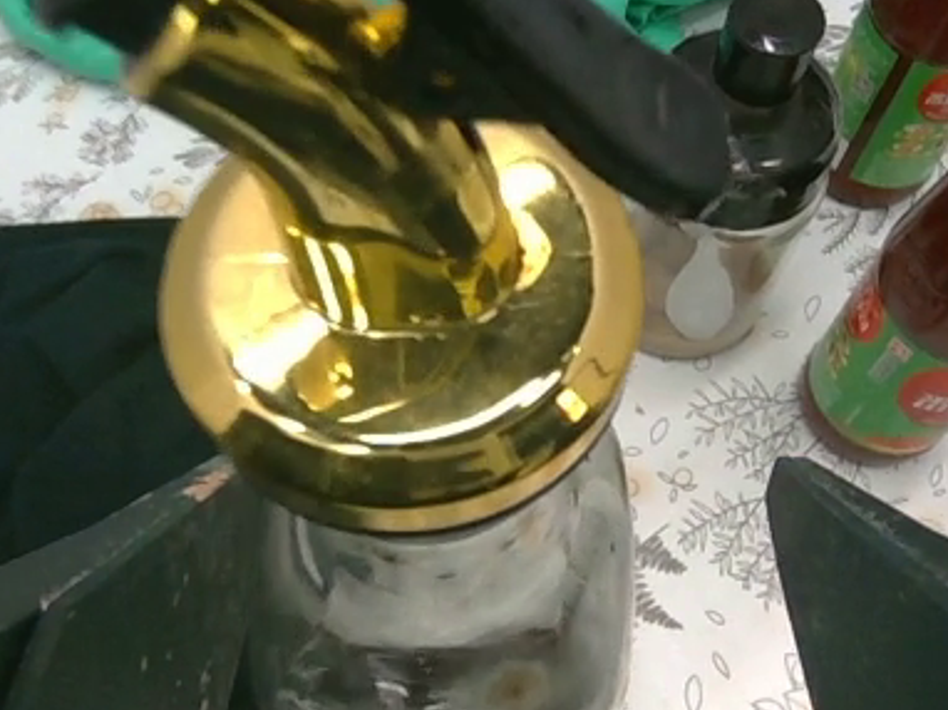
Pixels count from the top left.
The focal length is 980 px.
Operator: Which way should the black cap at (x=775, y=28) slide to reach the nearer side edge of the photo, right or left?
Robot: right
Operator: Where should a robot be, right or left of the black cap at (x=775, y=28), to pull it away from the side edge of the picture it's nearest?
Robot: left
